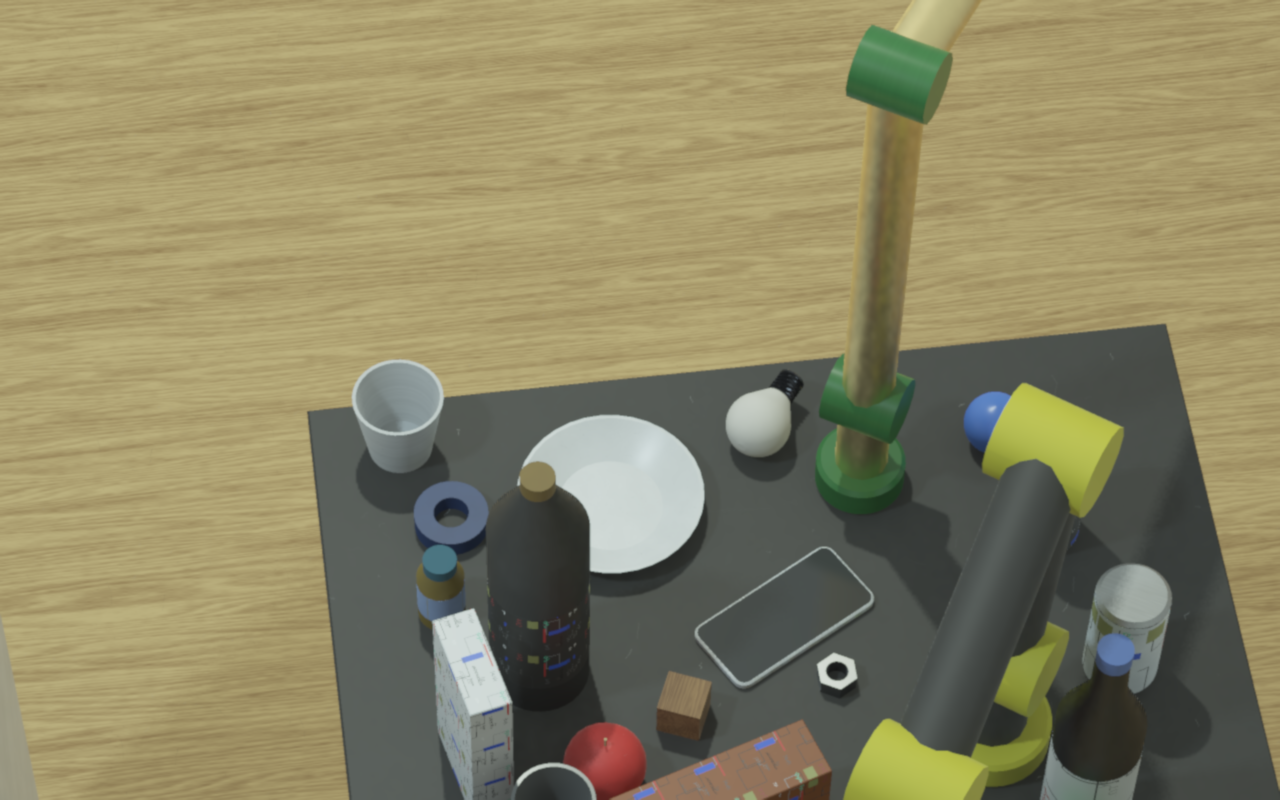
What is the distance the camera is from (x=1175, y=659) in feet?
12.777

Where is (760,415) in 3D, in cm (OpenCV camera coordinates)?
(10.9, 1.4, 396.4)

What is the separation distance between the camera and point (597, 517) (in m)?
3.965

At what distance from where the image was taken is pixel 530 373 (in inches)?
196.75

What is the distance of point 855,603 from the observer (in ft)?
12.837

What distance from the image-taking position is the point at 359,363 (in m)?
5.002

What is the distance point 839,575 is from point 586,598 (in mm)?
286

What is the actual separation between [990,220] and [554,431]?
49.53 inches

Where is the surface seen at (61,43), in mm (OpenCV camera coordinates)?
(-691, -426, 5255)

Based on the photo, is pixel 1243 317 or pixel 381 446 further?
pixel 1243 317

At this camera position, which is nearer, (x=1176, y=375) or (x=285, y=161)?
(x=1176, y=375)

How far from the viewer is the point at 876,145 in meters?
3.551

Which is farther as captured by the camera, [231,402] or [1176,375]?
[231,402]

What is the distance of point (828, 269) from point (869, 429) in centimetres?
123.0

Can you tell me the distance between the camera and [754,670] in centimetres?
387.3

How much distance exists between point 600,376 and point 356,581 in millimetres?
1105

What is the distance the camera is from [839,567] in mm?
3934
